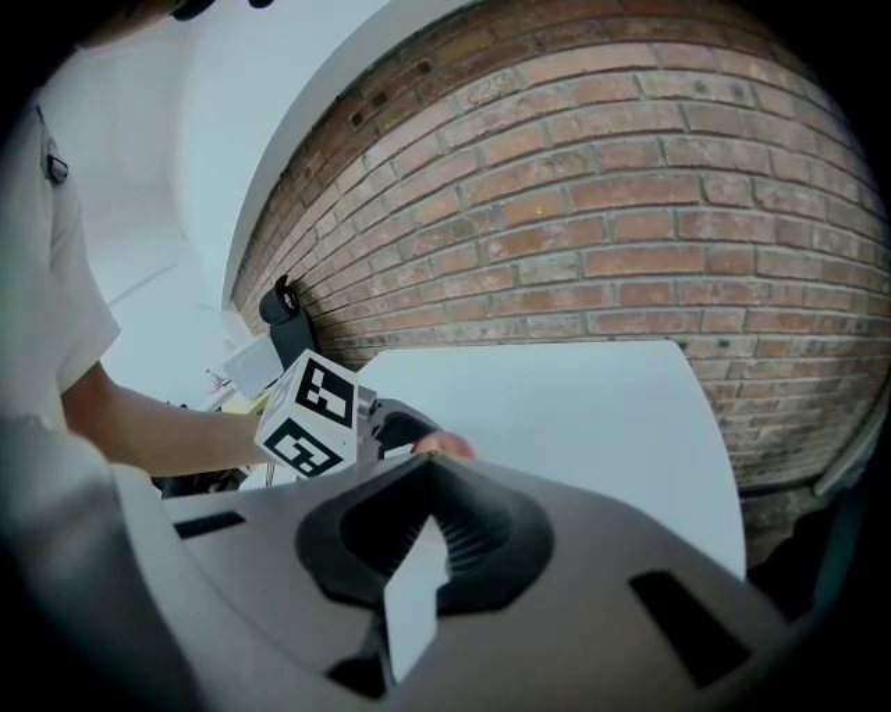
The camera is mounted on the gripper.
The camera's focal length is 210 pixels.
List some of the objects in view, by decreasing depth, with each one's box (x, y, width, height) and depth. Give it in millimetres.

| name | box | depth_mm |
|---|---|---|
| white box | [223, 335, 60, 65] | 853 |
| black office chair | [259, 274, 60, 96] | 727 |
| white marker cube | [255, 350, 104, 128] | 125 |

